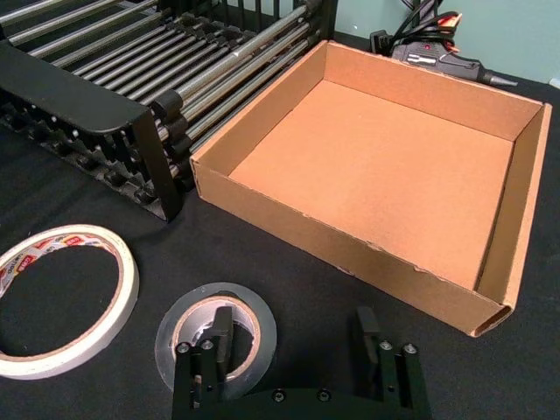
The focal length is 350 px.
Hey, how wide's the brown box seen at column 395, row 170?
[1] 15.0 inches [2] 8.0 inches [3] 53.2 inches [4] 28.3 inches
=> [2] 8.0 inches
